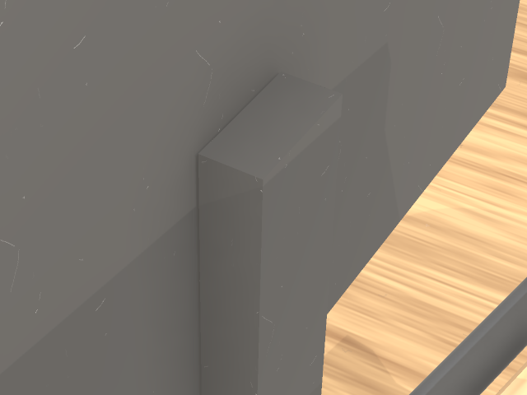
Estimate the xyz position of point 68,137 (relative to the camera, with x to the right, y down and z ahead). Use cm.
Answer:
(-5.5, -1.7, 39.5)

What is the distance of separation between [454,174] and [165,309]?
438 millimetres

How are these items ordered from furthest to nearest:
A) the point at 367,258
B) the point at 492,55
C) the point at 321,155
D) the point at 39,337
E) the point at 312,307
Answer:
1. the point at 492,55
2. the point at 367,258
3. the point at 312,307
4. the point at 321,155
5. the point at 39,337

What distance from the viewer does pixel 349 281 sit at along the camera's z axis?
0.668 m

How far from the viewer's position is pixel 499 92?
0.786m

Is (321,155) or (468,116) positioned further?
(468,116)

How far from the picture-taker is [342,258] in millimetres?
646

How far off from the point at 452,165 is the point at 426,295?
0.121 m

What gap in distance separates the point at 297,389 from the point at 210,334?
0.208ft

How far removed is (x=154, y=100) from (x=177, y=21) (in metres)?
0.025

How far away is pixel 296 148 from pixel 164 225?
0.051m

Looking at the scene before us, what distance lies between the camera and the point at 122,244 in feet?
1.468

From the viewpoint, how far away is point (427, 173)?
719 mm

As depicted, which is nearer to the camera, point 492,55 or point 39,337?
point 39,337

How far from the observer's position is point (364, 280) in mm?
826

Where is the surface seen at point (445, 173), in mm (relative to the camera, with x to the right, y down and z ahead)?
(116, -16, 901)

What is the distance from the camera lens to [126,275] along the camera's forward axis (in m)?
0.458

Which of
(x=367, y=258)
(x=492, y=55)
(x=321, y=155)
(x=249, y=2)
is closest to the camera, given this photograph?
(x=249, y=2)

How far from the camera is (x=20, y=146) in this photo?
1.230 feet

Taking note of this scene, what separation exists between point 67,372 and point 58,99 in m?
0.103

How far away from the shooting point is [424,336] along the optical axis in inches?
31.20

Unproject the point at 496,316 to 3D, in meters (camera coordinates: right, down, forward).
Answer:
(0.053, 0.027, 0.319)

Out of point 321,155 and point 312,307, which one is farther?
point 312,307
